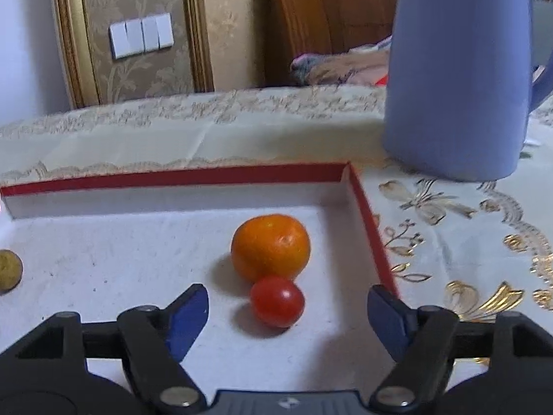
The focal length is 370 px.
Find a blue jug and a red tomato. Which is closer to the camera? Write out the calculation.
Blue jug: pixel (461, 51), depth ~ 26.0 cm
Red tomato: pixel (276, 301), depth ~ 17.2 cm
Compare the depths: 17.2 < 26.0
Answer: red tomato
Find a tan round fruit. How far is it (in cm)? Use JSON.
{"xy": [4, 270], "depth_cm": 19.4}
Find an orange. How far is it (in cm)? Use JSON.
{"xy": [271, 248], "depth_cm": 19.1}
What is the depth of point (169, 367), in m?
0.07
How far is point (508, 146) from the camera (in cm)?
29.0
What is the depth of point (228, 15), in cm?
103.5
